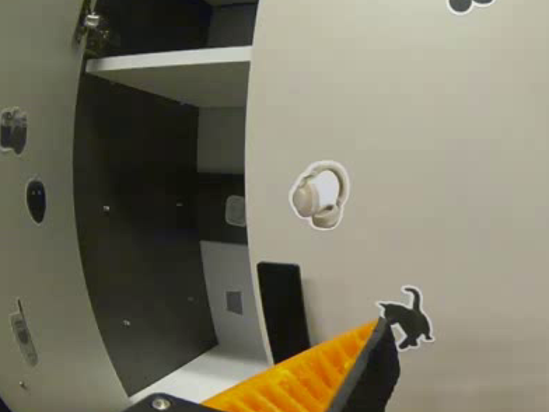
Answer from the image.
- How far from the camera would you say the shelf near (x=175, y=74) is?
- Maybe 46.9 cm.
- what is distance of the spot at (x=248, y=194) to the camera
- 36.0 cm from the camera.
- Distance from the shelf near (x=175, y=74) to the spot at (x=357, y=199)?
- Approximately 27.1 cm.
